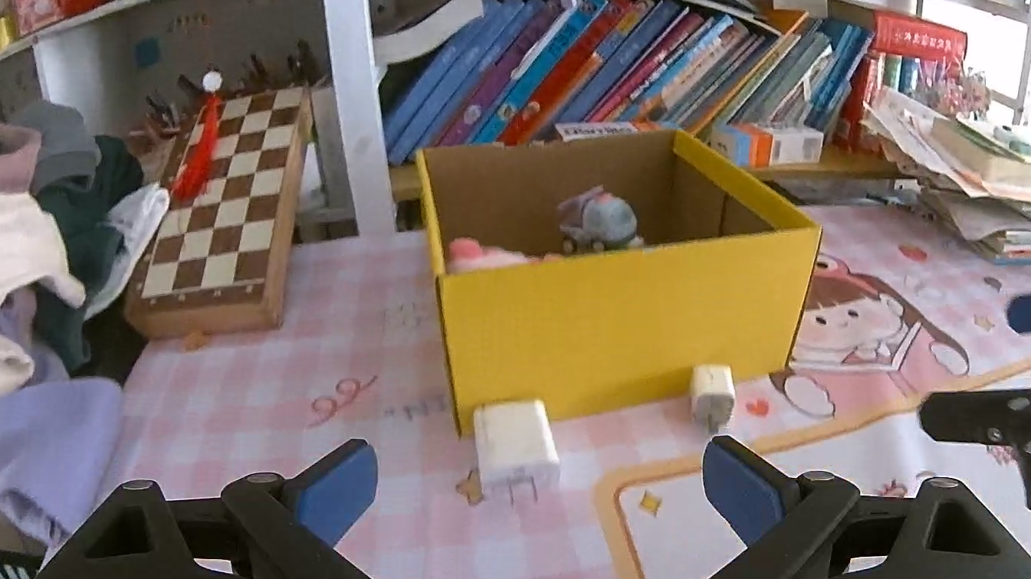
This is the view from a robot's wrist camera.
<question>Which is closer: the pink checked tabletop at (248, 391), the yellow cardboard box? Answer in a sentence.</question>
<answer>The yellow cardboard box is in front.</answer>
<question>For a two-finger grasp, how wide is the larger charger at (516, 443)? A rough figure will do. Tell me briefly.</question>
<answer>About 45 millimetres across.</answer>
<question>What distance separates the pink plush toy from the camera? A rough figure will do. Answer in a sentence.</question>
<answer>I'd say 367 millimetres.</answer>
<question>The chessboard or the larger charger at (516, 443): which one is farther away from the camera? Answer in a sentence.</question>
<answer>I'd go with the chessboard.</answer>
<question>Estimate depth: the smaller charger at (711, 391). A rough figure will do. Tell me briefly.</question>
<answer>Around 341 millimetres.</answer>
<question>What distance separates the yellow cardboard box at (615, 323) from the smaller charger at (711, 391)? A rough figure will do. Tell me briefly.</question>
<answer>About 78 millimetres, straight-line.</answer>
